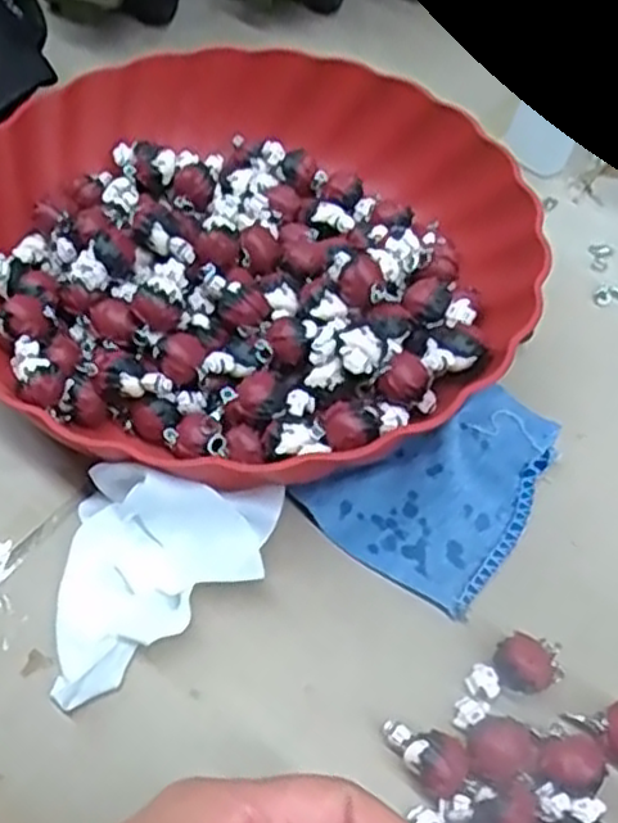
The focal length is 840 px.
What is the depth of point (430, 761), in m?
0.266
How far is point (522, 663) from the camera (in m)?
0.283
